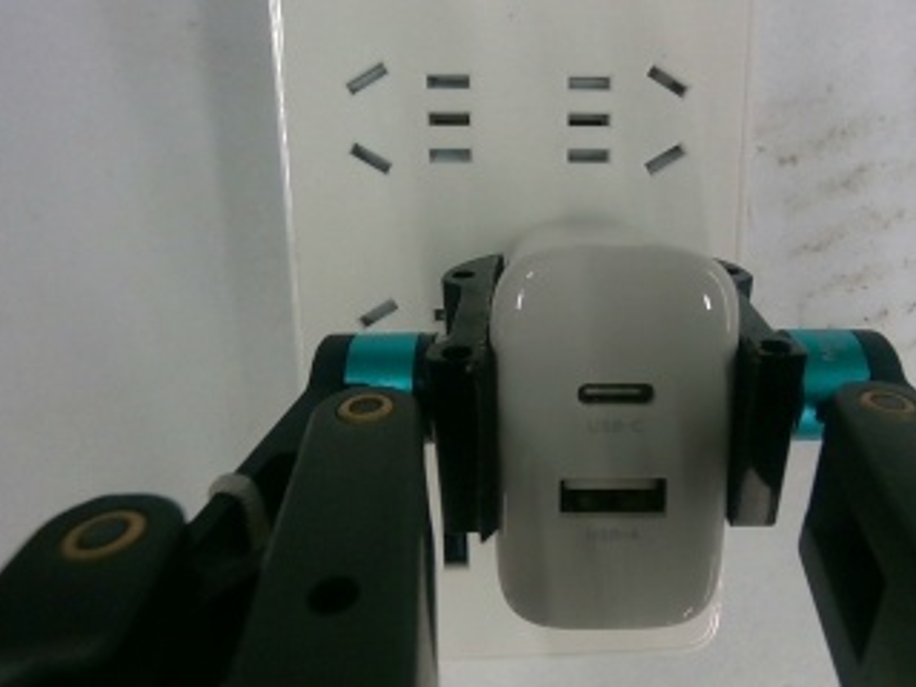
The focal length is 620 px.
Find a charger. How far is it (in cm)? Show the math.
Pixel: (611, 430)
Edge pixels: (616, 244), (616, 628)
Size in the image = 628 - 244 = 384 px
Actual size ≈ 5.7 cm
Distance = focal length * actual size / size in the image = 620 * 5.7 / 384 = 9.2 cm
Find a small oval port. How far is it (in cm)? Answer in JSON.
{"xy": [614, 390], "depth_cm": 8.4}
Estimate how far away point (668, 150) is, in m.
0.114
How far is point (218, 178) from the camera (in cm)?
13.9
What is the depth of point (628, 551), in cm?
9.1
